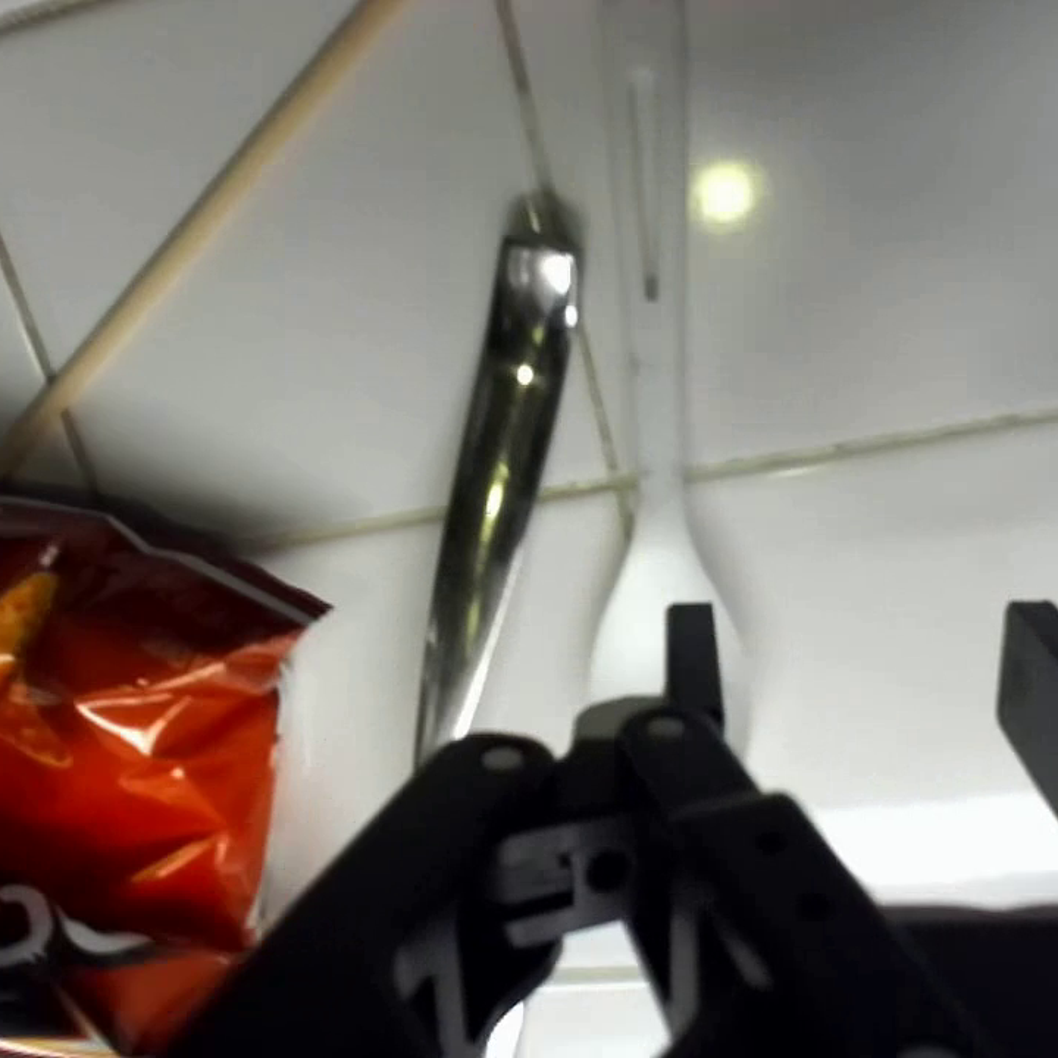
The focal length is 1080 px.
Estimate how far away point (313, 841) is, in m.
0.247
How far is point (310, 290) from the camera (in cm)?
20.2
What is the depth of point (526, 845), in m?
0.112
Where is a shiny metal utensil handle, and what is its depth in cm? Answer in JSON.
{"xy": [534, 288], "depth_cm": 19.2}
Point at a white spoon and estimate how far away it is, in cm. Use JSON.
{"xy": [664, 578], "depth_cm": 20.7}
